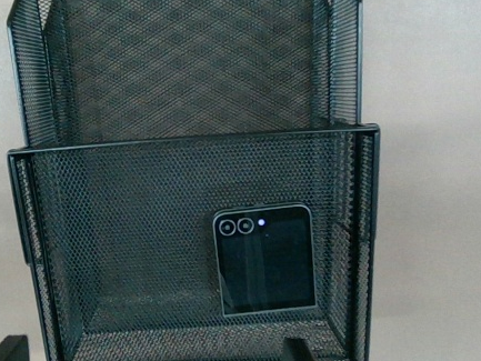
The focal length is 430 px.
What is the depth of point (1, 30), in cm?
41.1
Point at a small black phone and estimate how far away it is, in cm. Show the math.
Pixel: (263, 242)
Endpoints: (217, 263), (312, 253)
Size in the image = sqrt((312 - 217)^2 + (263 - 253)^2) = 96 px
Physical size: about 7.1 cm
Depth = focal length * physical size / size in the image = 430 * 7.1 / 96 = 31.8 cm
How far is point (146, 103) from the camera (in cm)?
42.6
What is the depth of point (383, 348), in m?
0.49
